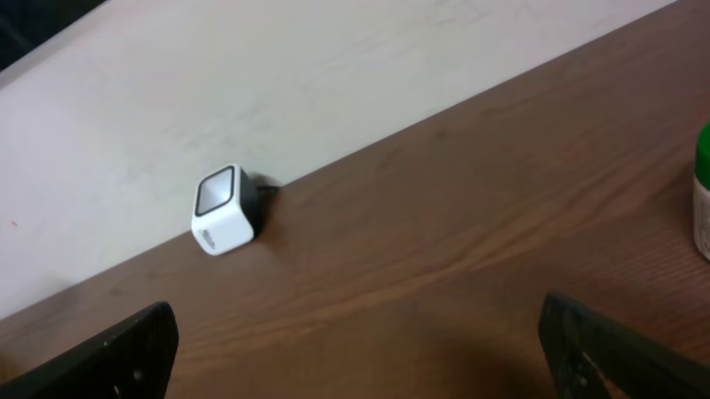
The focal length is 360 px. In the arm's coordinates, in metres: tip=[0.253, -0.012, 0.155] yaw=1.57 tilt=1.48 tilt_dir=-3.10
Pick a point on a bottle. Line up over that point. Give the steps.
Bottle: pixel (701, 205)
Where the gripper would land: below the image
Offset right in the image ~ 0.164 m
Offset up in the image ~ 0.111 m
Image right, in the arm's axes = (cos(yaw), sin(yaw)) = (cos(1.57), sin(1.57)) = (0.001, 1.000)
Image up, in the arm's axes = (-sin(yaw), cos(yaw)) = (-1.000, 0.001)
Move = offset right * image right + offset up * image up = 0.164 * (0.001, 1.000) + 0.111 * (-1.000, 0.001) = (-0.111, 0.164) m
New position = tip + move = (0.253, -0.012) + (-0.111, 0.164) = (0.142, 0.152) m
Distance to move = sqrt((-0.111)**2 + 0.164**2) = 0.198 m
Lined up already (within 0.02 m)? 0.198 >= 0.02, so no
